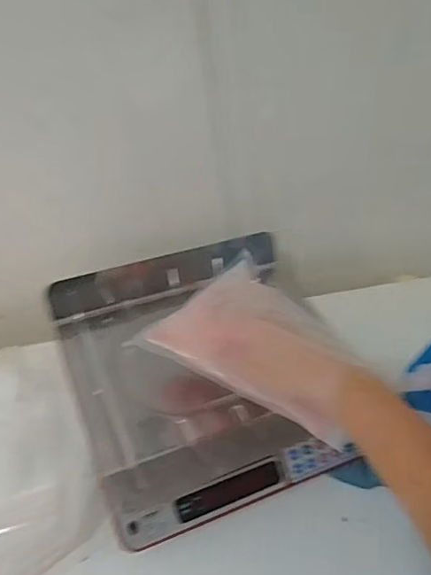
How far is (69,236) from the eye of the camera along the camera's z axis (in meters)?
0.856

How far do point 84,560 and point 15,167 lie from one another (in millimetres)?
549

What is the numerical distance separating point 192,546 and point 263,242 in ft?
1.441

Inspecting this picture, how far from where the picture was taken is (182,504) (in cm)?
59.2

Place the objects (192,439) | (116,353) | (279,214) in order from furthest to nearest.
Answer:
(279,214), (116,353), (192,439)

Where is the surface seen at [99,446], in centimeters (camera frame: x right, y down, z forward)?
(-13.7, 18.8, 59.7)

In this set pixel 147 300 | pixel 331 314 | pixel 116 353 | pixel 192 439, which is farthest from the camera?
pixel 331 314

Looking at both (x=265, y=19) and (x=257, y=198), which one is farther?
(x=257, y=198)

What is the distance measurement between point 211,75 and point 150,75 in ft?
0.321

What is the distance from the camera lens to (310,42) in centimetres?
66.4

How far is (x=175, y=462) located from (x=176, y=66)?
1.625 ft

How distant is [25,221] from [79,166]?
124mm

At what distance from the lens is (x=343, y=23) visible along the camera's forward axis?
66.0 cm

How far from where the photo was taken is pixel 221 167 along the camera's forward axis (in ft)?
2.494

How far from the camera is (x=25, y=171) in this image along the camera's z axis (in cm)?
79.4

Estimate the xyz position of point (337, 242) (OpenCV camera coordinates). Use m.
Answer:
(0.208, -0.075, 0.882)

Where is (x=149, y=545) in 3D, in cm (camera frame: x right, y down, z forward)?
(-7.7, 29.9, 57.3)

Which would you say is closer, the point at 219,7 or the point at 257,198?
the point at 219,7

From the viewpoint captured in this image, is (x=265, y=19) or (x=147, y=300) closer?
(x=265, y=19)

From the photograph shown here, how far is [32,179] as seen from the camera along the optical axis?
80.3 cm

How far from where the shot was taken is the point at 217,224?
82.2 centimetres

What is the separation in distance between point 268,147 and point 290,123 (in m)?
0.044

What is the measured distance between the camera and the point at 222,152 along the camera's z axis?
2.454 ft
